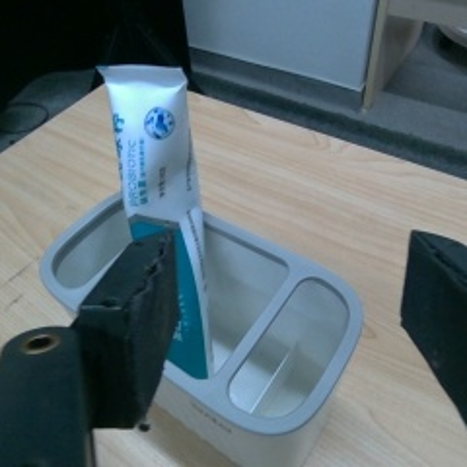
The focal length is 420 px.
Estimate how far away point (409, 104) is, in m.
1.469
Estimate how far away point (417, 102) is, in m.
1.472
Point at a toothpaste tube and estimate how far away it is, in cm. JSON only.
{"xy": [146, 88], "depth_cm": 17.0}
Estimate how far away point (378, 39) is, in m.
1.291
